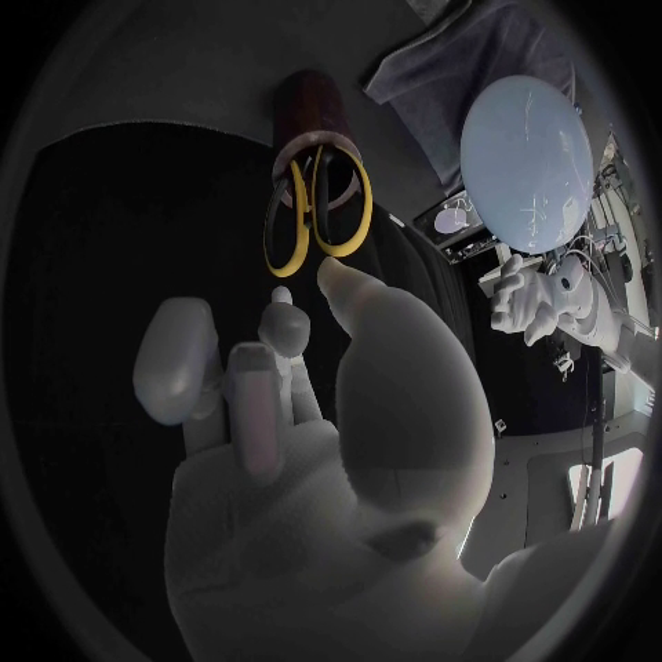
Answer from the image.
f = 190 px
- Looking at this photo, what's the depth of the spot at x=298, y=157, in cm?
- approximately 12.6 cm
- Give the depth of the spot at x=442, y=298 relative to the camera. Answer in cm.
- approximately 137.0 cm
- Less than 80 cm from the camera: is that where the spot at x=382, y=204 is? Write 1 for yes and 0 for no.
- 1
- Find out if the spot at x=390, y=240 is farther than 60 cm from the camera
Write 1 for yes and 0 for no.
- 1
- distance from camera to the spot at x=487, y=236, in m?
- approximately 0.421 m
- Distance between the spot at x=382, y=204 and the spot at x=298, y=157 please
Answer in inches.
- approximately 11.2 in
